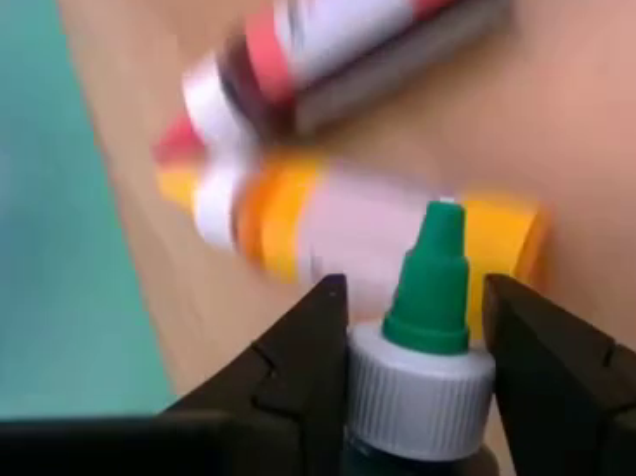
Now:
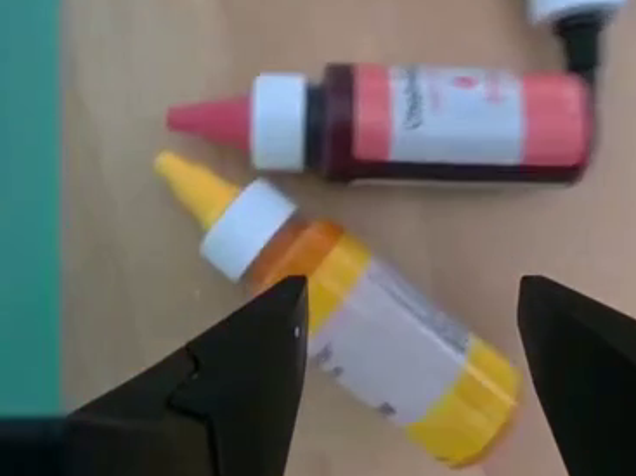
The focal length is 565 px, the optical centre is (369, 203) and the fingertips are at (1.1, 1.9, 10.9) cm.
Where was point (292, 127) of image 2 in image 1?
[217, 102]
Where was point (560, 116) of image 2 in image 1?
out of view
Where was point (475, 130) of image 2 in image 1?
[353, 9]
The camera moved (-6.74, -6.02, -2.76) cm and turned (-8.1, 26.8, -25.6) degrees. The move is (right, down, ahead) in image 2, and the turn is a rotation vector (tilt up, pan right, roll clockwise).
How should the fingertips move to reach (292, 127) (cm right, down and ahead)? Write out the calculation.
In image 1: (217, 102)
Lens distortion: small
Corrected for the turn = (217, 102) rotated by (8.1, -26.8, 25.6) degrees = (-34, -168)
Disparity in x = -34 - 292 = -326 px
Pixels from centre = -34 - 369 = -403 px
Depth = (focal length × move right - pixels from centre × move ahead) / disparity = (565 × (-6.74) - (-403) × (-2.76)) / (-326) = (-3808.1 - 1112.28) / (-326) = -4920.38 / (-326) = 15.1 cm
Right of the camera = (x - centre x) × depth / focal length = (292 - 369) × 15.1 / 565 = -2.1 cm
Down from the camera = (y - centre y) × depth / focal length = (127 - 203) × 15.1 / 565 = -2.0 cm
From the fingertips = (right, down, depth) - fingertips = (-2.1, -2.0, 15.1) - (1.1, 1.9, 10.9) = (-3.2, -3.9, 4.2) cm
Between the fingers? no
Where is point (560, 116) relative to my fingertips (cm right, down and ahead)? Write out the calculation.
In image 1: out of view, so can't triangulate
Estimated depth ≈ 15.6 cm
Right of the camera = (x - centre x) × depth / focal length = (560 - 369) × 15.6 / 565 = 5.3 cm
Down from the camera = (y - centre y) × depth / focal length = (116 - 203) × 15.6 / 565 = -2.4 cm
From the fingertips = (right, down, depth) - fingertips = (5.3, -2.4, 15.6) - (1.1, 1.9, 10.9) = (4.2, -4.3, 4.7) cm
Between the fingers? no
